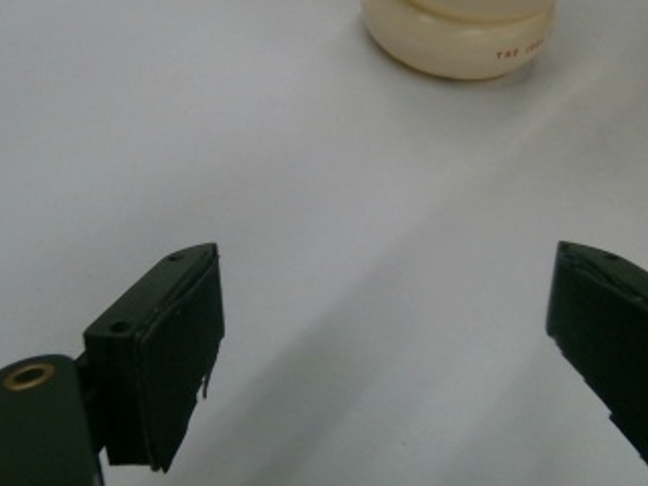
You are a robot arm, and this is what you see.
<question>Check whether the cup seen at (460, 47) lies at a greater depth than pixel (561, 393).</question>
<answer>yes</answer>
